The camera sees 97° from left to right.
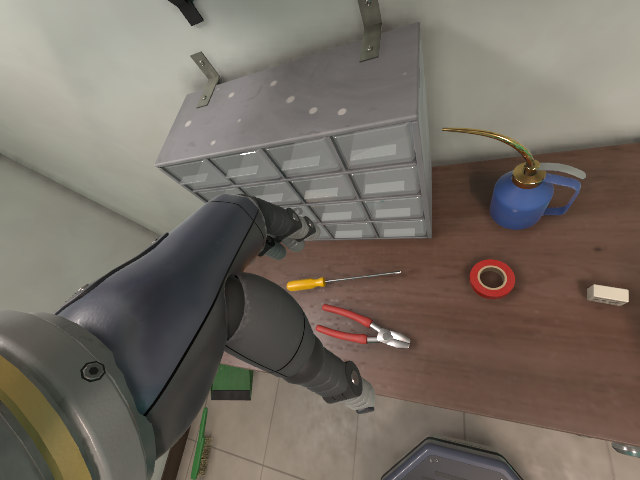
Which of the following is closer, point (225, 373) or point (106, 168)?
point (106, 168)

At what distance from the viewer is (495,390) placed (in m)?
0.410

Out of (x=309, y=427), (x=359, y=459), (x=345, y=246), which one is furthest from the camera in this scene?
(x=309, y=427)

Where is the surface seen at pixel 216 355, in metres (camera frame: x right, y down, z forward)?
(-0.030, 0.033, 0.082)

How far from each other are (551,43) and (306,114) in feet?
1.099

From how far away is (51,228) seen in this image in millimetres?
957

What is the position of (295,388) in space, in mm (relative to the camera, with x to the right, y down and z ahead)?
(-114, 694, 1328)

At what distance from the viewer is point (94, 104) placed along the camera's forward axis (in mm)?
602

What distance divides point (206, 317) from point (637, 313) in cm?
56.3

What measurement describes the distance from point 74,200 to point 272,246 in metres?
1.172

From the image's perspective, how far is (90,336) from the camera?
0.062m

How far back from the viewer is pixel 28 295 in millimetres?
901

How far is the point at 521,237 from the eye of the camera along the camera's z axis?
48.1 centimetres

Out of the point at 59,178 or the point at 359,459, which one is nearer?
the point at 59,178

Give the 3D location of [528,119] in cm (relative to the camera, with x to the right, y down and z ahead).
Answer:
(35.2, -20.3, 47.9)

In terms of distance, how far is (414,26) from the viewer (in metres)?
0.351

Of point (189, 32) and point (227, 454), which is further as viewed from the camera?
point (227, 454)

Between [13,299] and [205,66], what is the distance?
96.7cm

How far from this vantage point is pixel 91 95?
579mm

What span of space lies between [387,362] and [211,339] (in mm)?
462

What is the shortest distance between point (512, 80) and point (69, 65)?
2.478 ft

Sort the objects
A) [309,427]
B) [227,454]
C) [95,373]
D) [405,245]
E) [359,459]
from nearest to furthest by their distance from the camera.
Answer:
[95,373]
[405,245]
[359,459]
[309,427]
[227,454]

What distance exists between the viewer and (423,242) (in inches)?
21.34
